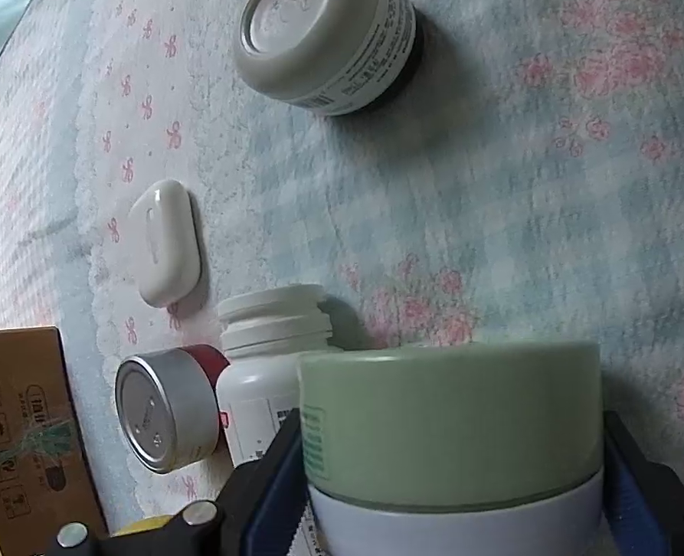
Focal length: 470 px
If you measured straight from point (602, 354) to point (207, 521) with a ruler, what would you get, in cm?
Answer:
10.7 centimeters
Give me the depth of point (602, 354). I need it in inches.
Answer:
4.5 inches
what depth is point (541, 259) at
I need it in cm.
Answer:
12.5 centimeters
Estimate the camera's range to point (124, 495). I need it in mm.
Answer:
282 millimeters
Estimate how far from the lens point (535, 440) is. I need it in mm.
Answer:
70 millimeters
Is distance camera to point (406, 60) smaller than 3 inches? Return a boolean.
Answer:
false
